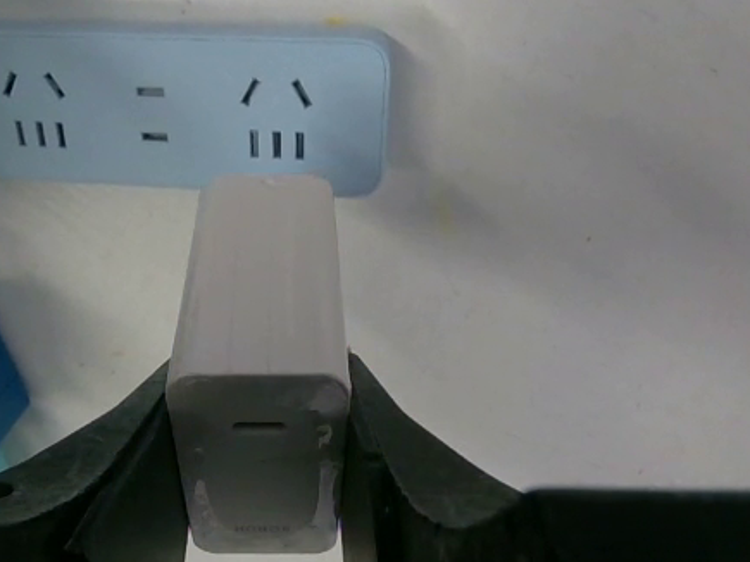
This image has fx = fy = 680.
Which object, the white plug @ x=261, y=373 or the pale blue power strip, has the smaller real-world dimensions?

The white plug

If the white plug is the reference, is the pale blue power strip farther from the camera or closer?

Farther

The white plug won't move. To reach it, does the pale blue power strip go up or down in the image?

Down

